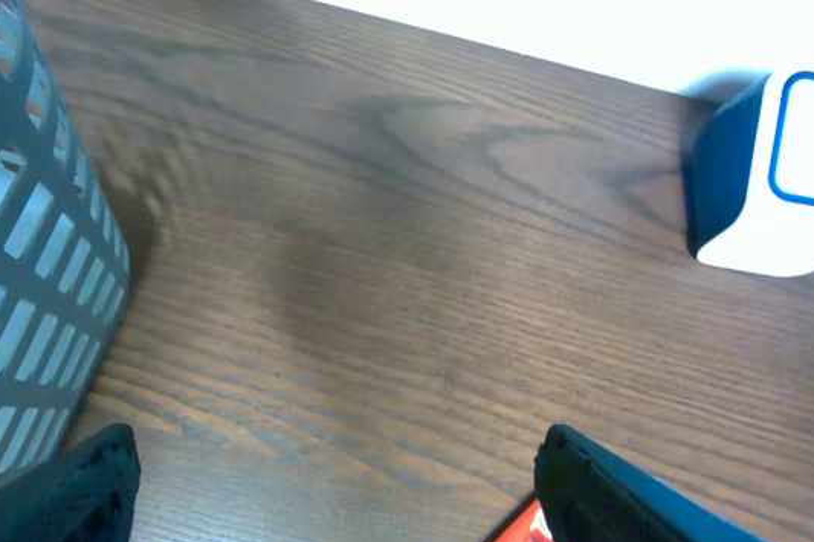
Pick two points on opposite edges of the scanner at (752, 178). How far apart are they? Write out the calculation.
Physical size ≈ 13.1 cm
Opposite edges: (752, 86), (752, 272)
Size in pixels = 272 − 86 = 186 px
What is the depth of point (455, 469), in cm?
30.6
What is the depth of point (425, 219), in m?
0.360
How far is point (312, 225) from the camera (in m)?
0.350
